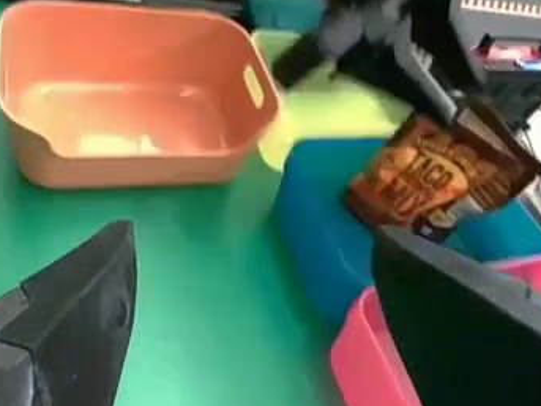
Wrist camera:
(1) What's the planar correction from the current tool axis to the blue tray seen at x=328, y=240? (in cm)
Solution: 6.5 centimetres right, 11.8 centimetres down
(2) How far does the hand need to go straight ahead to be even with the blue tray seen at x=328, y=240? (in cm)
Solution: 20.5 centimetres
